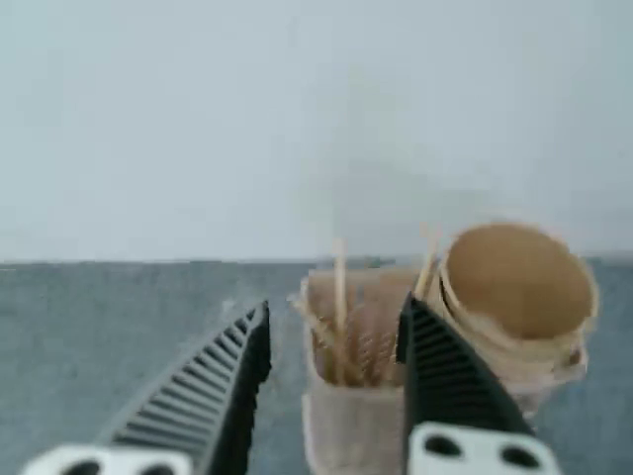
Please estimate how far the surface at (284, 231) lies from the surface at (570, 367). Report lengths in cm. -> 29.1
what is distance between the surface at (377, 188) and the surface at (215, 296)
Report lengths in cm. -> 18.6
How far does the surface at (152, 390) lie from the point of view of this shot? Report lengths in cm. -> 8.9
